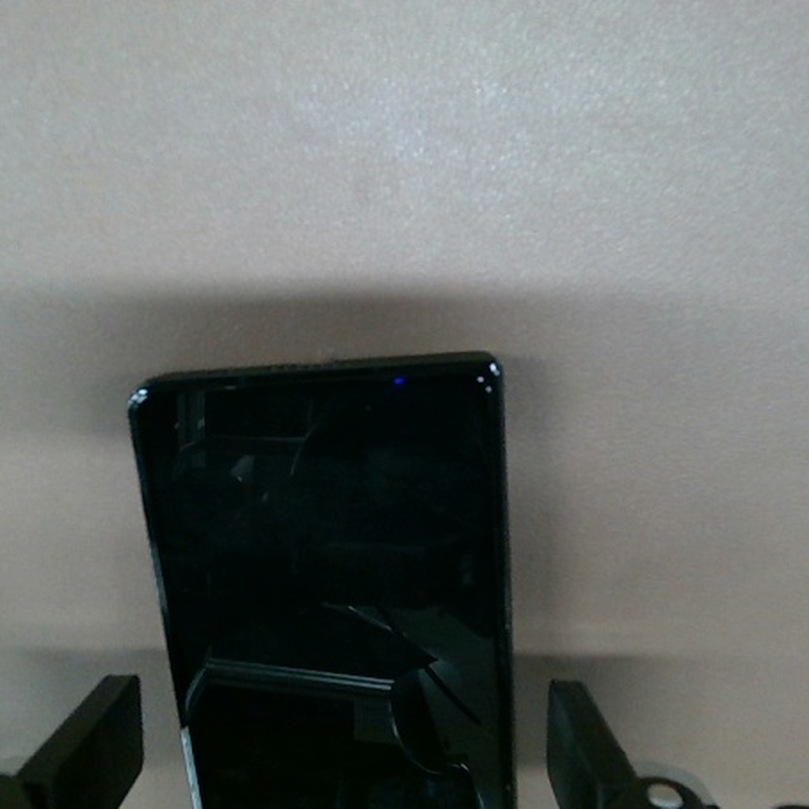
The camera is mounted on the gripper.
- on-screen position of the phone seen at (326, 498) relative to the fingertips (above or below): above
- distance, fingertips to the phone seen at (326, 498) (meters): 0.06
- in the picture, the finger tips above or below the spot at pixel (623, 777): above
